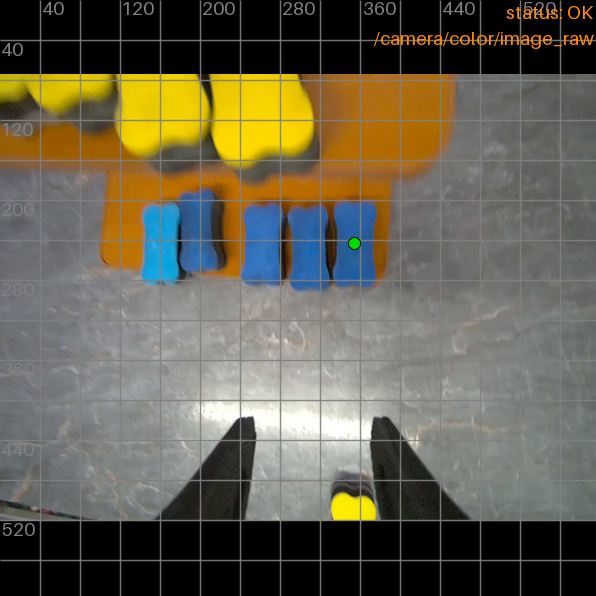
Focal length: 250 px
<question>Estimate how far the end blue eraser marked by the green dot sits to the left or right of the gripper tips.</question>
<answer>From here, 3.7 cm right.</answer>
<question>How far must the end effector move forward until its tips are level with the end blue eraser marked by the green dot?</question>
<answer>About 15.0 cm along the axis.</answer>
